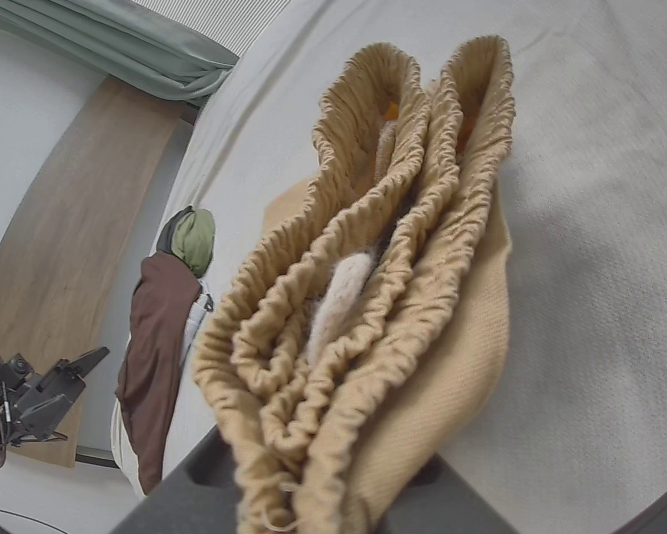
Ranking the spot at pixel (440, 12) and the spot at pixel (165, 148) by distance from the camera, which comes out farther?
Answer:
The spot at pixel (165, 148).
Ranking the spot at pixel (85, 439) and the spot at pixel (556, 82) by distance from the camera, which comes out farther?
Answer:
The spot at pixel (85, 439).
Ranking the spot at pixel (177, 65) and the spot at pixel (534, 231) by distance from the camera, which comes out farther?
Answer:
The spot at pixel (177, 65).
